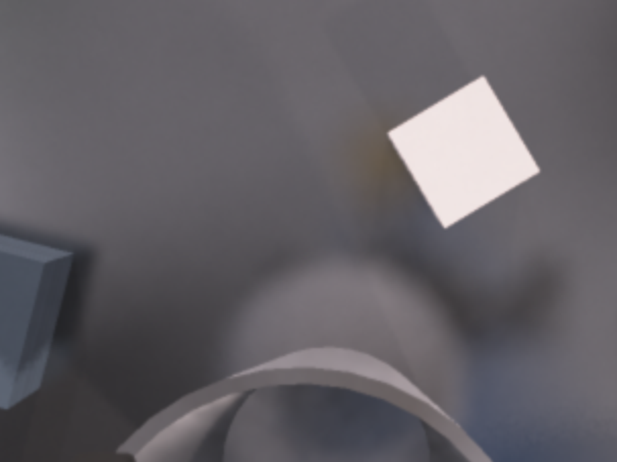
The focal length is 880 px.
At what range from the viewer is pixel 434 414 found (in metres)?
0.161

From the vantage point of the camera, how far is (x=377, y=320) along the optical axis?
0.239 metres

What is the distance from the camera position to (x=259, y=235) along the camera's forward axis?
9.43 inches

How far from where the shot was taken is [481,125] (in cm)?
20.6

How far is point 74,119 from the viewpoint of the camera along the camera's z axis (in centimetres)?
24.1

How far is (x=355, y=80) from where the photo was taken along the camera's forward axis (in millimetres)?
234

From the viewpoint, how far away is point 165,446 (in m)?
0.187

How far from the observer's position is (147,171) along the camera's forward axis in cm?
24.1
